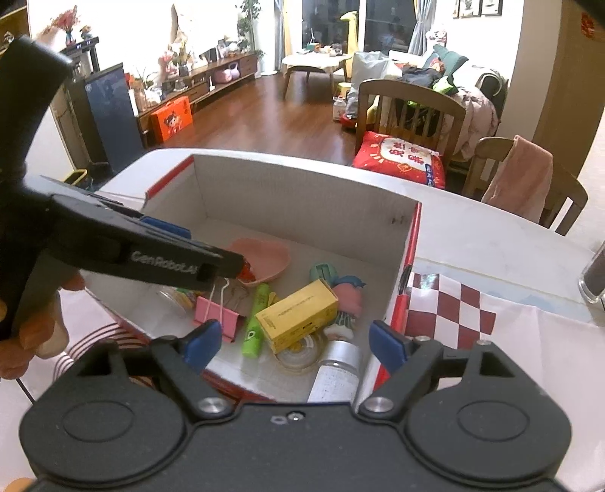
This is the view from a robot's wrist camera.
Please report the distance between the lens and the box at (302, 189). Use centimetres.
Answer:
Roughly 30.1 centimetres.
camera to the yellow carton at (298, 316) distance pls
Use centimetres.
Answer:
Roughly 23.8 centimetres.
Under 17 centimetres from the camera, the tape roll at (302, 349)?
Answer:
No.
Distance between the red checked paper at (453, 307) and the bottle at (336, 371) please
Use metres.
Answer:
Roughly 0.168 metres.
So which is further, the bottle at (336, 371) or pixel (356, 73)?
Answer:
Pixel (356, 73).
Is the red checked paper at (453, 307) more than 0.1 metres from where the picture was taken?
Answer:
Yes.
